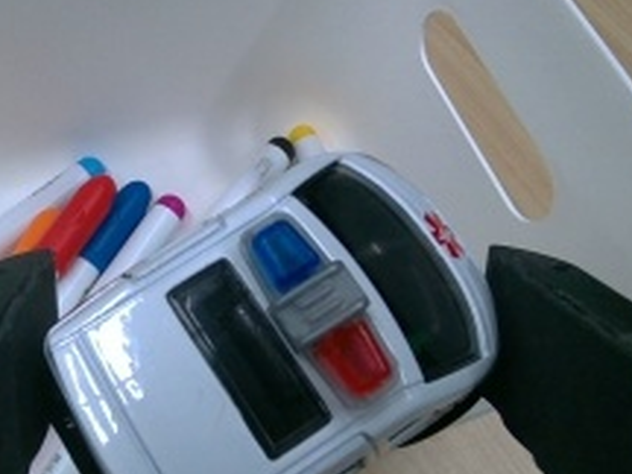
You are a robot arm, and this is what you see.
From where the picture was taken, the white bin @ (33, 21) is about 22 centimeters away.
From where the picture was taken, the white toy car @ (267, 364) is about 8 centimeters away.
From where the picture was taken, the spot at (504, 463) is about 27 centimeters away.
From where the picture was taken, the spot at (98, 7) is about 23 centimeters away.
